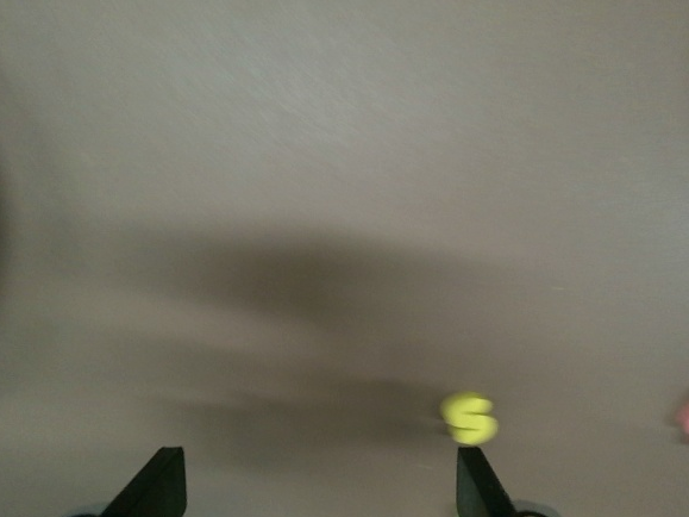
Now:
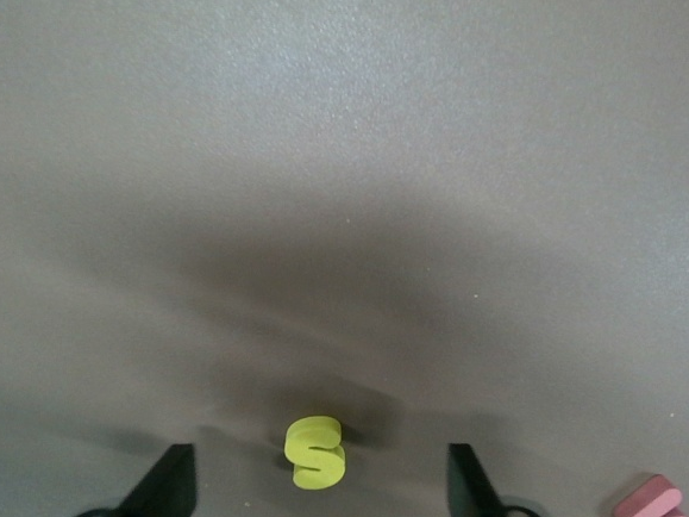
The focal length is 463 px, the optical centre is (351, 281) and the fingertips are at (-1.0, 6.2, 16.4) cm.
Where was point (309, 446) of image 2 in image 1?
[465, 412]
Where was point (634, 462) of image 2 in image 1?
[681, 382]
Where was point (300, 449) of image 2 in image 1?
[458, 415]
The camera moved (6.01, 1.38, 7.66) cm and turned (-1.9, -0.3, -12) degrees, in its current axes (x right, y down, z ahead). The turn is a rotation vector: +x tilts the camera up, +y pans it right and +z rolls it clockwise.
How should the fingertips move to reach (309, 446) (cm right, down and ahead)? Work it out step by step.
In image 1: (465, 412)
Lens distortion: small
Without the rotation = (465, 412) rotated by (1.9, 0.3, 12) degrees = (439, 417)
Disparity in x = 439 - 309 = 130 px
Pixels from centre = 439 - 351 = 88 px
Depth = (focal length × move right - pixels from centre × move ahead) / disparity = (463 × 6.01 - 88 × 7.66) / 130 = (2782.63 - 674.08) / 130 = 2108.55 / 130 = 16.2 cm
Right of the camera = (x - centre x) × depth / focal length = (309 - 351) × 16.2 / 463 = -1.5 cm
Down from the camera = (y - centre y) × depth / focal length = (446 - 281) × 16.2 / 463 = 5.8 cm
From the fingertips = (right, down, depth) - fingertips = (-1.5, 5.8, 16.2) - (-1.0, 6.2, 16.4) = (-0.5, -0.4, -0.2) cm
Would the fingertips close on that exact spot? yes
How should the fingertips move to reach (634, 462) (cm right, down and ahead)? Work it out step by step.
In image 1: (681, 382)
Lens distortion: small
Without the rotation = (681, 382) rotated by (1.9, 0.3, 12) degrees = (655, 433)
Disparity in y = 433 - 462 = -29 px
Pixels from centre = 433 - 281 = 152 px
Depth = (focal length × move down - pixels from centre × move ahead) / disparity = (463 × 1.38 - 152 × 7.66) / (-29) = (638.94 - 1164.32) / (-29) = -525.38 / (-29) = 18.1 cm
Right of the camera ≈ 11.3 cm
Down from the camera ≈ 7.1 cm
From the fingertips = (right, down, depth) - fingertips = (11.3, 7.1, 18.1) - (-1.0, 6.2, 16.4) = (12.3, 0.9, 1.7) cm
Would the fingertips close on that exact spot? no
